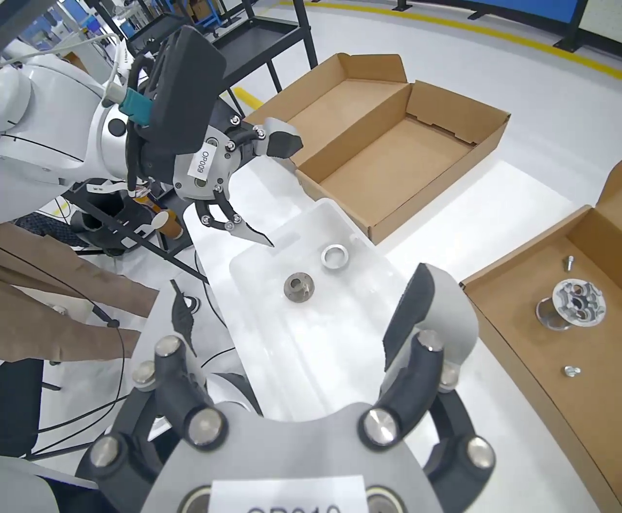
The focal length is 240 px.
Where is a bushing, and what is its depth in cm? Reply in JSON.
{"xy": [299, 287], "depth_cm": 40.6}
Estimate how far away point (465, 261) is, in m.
0.35
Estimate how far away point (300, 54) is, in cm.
182.5
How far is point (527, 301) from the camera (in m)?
0.30
